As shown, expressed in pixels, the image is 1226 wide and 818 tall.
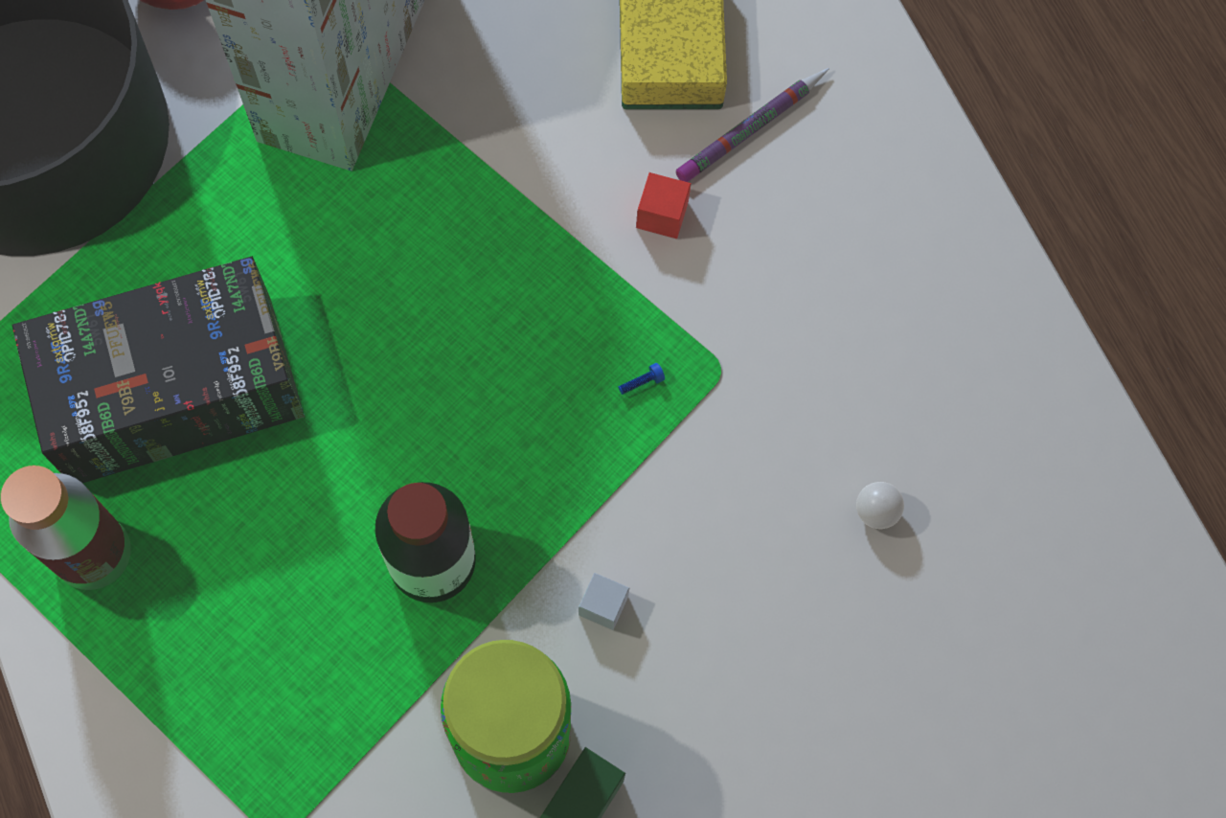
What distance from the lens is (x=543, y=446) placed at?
0.998m

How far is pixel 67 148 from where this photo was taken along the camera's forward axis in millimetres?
1049

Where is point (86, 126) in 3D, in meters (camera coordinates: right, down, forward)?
(-0.324, -0.174, 1.054)

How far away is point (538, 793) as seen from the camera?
93.4 cm

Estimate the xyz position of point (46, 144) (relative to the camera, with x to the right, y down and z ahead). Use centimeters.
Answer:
(-34.8, -16.3, 105.0)

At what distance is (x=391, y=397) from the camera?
1005 mm

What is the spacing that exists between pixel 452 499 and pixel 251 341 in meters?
0.150

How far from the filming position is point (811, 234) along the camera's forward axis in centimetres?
104.9

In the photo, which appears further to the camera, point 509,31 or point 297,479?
point 509,31

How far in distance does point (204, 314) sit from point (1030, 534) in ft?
1.596

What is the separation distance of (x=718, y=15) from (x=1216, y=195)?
4.137 feet

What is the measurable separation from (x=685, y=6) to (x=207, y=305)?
1.149 ft

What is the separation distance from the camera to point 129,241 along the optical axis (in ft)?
3.393

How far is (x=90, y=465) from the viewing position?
963mm

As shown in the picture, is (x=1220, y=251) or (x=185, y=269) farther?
(x=1220, y=251)

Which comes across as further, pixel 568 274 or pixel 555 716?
pixel 568 274

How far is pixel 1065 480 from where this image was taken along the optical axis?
100.0 cm
